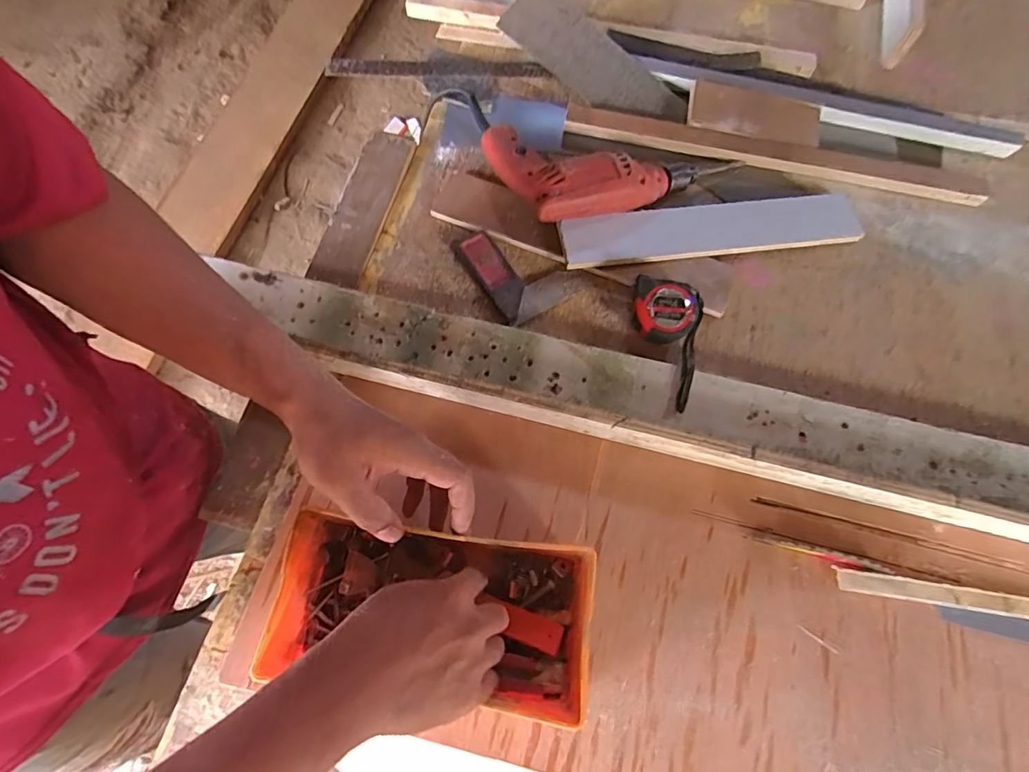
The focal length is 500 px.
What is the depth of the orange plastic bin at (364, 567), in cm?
40.2
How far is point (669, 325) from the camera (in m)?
0.51
